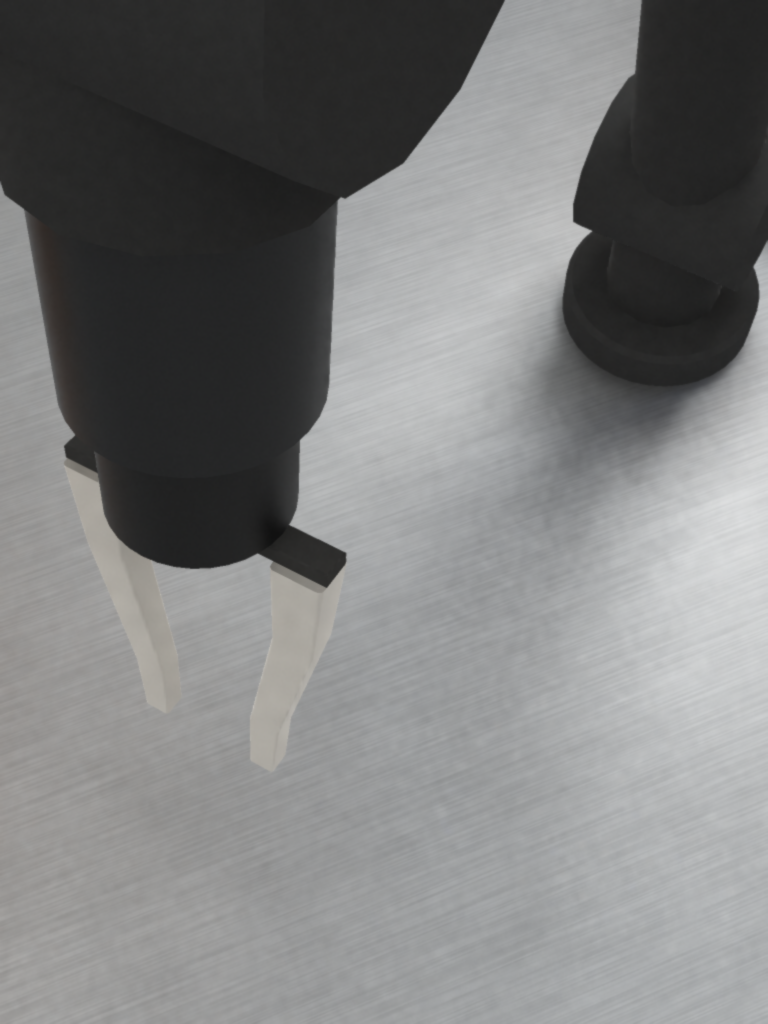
Measured from the camera, the closer of the spot at (631, 829) and the spot at (647, 360) is the spot at (631, 829).
Between the spot at (647, 360) and the spot at (122, 862), the distance is 47.5 cm.
The depth of the spot at (306, 351) is 30.0 cm.
